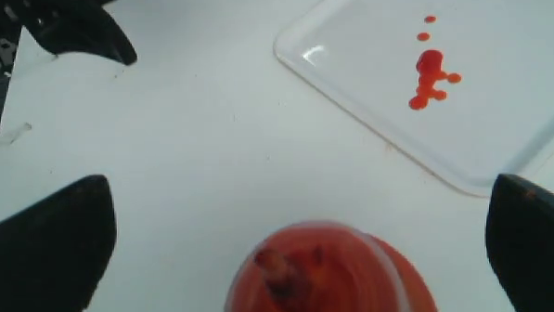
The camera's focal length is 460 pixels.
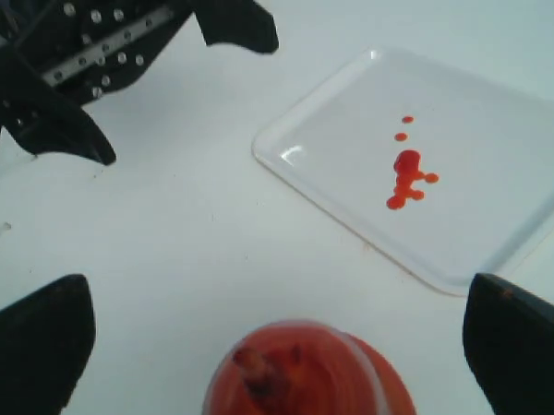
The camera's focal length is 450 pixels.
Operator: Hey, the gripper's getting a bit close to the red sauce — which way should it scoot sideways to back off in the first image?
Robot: Left.
